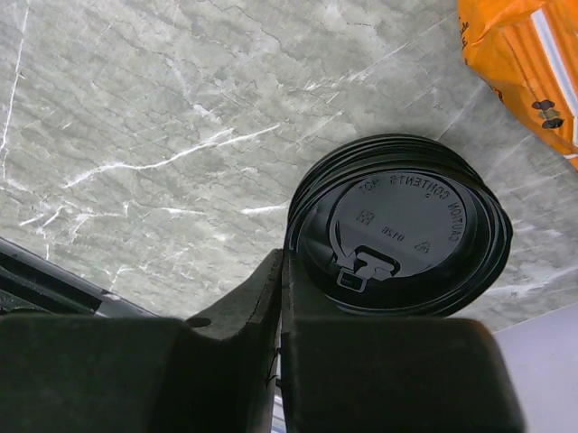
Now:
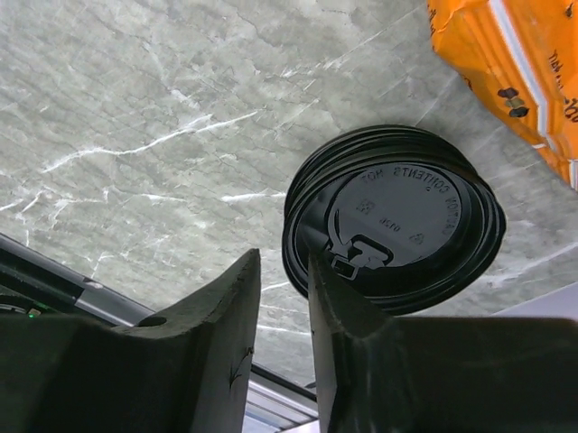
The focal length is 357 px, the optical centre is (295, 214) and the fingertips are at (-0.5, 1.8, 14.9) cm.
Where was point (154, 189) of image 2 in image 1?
[174, 203]
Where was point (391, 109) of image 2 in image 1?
[415, 120]
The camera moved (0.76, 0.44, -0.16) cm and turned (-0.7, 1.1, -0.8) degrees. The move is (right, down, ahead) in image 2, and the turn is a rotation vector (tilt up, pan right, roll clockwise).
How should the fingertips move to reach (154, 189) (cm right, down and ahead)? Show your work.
Match in image 1: (174, 203)
Lens distortion: small
Corrected for the turn = (174, 203) rotated by (0.7, -1.1, 0.8) degrees = (166, 197)
Parallax in x = 166 - 154 = 12 px
Pixels from centre = 166 - 295 = -129 px
Depth = (focal length * move right - pixels from centre * move ahead) / parallax = (357 * 0.76 - (-129) * (-0.16)) / 12 = (271.32 - 20.64) / 12 = 250.68 / 12 = 20.9 cm
Right of the camera = (x - centre x) * depth / focal length = (154 - 295) * 20.9 / 357 = -8.3 cm
Down from the camera = (y - centre y) * depth / focal length = (189 - 214) * 20.9 / 357 = -1.5 cm
Offset = (right, down, depth) - fingertips = (-8.3, -1.5, 20.9) - (-0.5, 1.8, 14.9) = (-7.8, -3.3, 6.0) cm
Between the fingers? no
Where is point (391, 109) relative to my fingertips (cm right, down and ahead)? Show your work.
Match in image 1: (415, 120)
Lens distortion: small
Corrected for the turn = (415, 120) rotated by (0.7, -1.1, 0.8) degrees = (409, 118)
Parallax in x = 409 - 391 = 18 px
Pixels from centre = 409 - 295 = 114 px
Depth = (focal length * move right - pixels from centre * move ahead) / parallax = (357 * 0.76 - 114 * (-0.16)) / 18 = (271.32 - (-18.24)) / 18 = 289.56 / 18 = 16.1 cm
Right of the camera = (x - centre x) * depth / focal length = (391 - 295) * 16.1 / 357 = 4.3 cm
Down from the camera = (y - centre y) * depth / focal length = (109 - 214) * 16.1 / 357 = -4.7 cm
Offset = (right, down, depth) - fingertips = (4.3, -4.7, 16.1) - (-0.5, 1.8, 14.9) = (4.8, -6.5, 1.2) cm
Between the fingers? no
